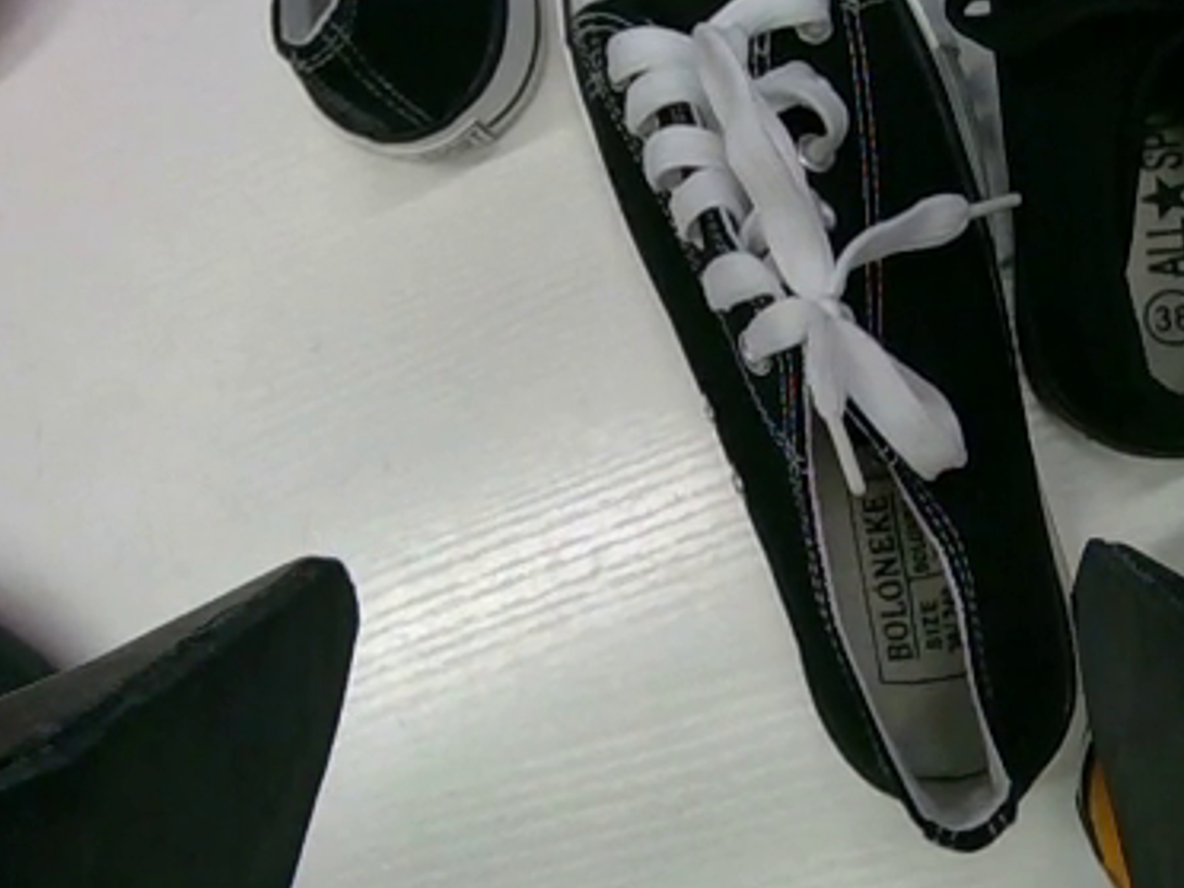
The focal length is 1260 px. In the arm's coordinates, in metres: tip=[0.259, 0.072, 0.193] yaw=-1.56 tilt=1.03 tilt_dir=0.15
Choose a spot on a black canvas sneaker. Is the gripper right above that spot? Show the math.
Black canvas sneaker: pixel (771, 116)
Where the gripper would land: (856, 589)
Offset right in the image: about -0.010 m
Offset up in the image: about 0.091 m
Image right, in the arm's axes = (cos(yaw), sin(yaw)) = (cos(-1.56), sin(-1.56)) = (0.011, -1.000)
Image up, in the arm's axes = (-sin(yaw), cos(yaw)) = (1.000, 0.011)
Move = offset right * image right + offset up * image up = -0.010 * (0.011, -1.000) + 0.091 * (1.000, 0.011) = (0.091, 0.011) m
New position = tip + move = (0.259, 0.072) + (0.091, 0.011) = (0.350, 0.083) m
Distance to move = sqrt(0.091^2 + 0.011^2) = 0.092 m
Lined up (within 0.02 m)? 0.092 >= 0.02, so no
